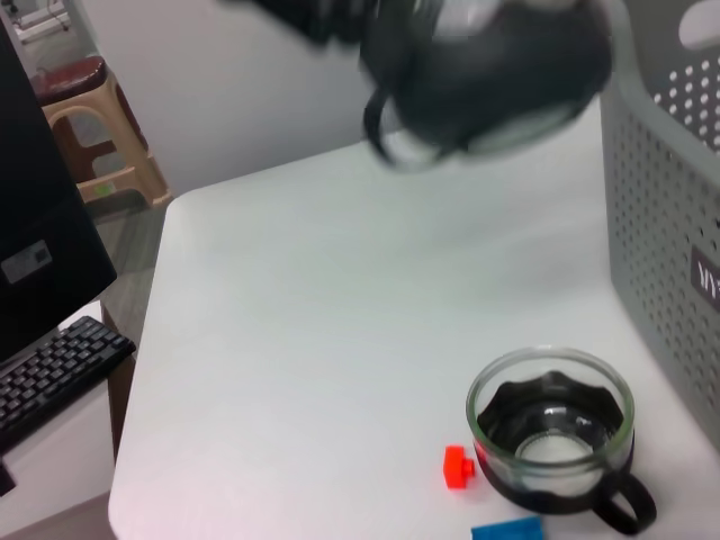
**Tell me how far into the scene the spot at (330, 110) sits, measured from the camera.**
71.6 cm

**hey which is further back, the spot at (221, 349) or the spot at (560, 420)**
the spot at (221, 349)

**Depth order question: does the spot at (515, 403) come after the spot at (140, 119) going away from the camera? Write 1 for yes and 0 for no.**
0

